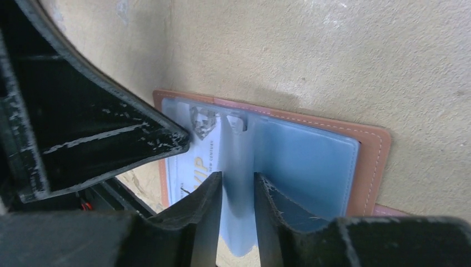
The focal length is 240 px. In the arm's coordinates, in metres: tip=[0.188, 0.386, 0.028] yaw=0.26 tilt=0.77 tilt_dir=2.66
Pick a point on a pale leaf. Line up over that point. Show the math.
Pale leaf: pixel (239, 150)
Going straight down, the gripper lands at: (236, 179)
Offset right in the picture ~ 0.003 m
Offset up in the picture ~ 0.020 m
Picture right, in the arm's axes = (cos(yaw), sin(yaw)) = (cos(0.26), sin(0.26)) = (0.966, 0.257)
Picture up, in the arm's axes = (-sin(yaw), cos(yaw)) = (-0.257, 0.966)
Move = offset right * picture right + offset up * picture up = 0.003 * (0.966, 0.257) + 0.020 * (-0.257, 0.966) = (-0.002, 0.020) m
New position = tip + move = (0.188, 0.386) + (-0.002, 0.020) = (0.186, 0.406) m
Length of the move = sqrt((-0.002)**2 + 0.020**2) = 0.02010 m
Lined up before moving (within 0.02 m)? 0.02010 >= 0.02, so no
